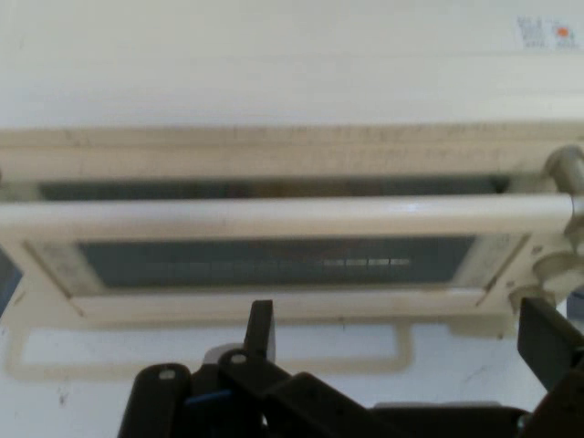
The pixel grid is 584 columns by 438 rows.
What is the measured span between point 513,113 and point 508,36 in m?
0.068

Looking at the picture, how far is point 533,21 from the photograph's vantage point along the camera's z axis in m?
0.382

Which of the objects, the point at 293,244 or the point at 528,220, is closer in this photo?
the point at 528,220

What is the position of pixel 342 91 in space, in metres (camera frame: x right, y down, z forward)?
(0.032, -0.080, 0.349)

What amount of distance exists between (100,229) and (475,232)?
0.236 meters

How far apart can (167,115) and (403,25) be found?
0.172 meters

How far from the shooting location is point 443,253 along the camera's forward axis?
0.448 meters

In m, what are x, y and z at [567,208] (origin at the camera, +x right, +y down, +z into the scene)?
(0.171, -0.006, 0.348)

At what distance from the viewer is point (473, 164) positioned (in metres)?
0.369

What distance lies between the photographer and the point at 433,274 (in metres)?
0.480

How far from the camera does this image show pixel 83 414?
0.529 m

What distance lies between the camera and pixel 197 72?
0.356 meters

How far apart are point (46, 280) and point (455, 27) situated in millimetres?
364

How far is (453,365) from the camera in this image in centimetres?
55.8

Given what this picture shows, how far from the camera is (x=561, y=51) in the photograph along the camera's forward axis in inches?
14.46

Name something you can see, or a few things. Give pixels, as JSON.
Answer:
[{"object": "glass door", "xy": [273, 260]}]

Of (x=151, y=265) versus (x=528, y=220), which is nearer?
(x=528, y=220)
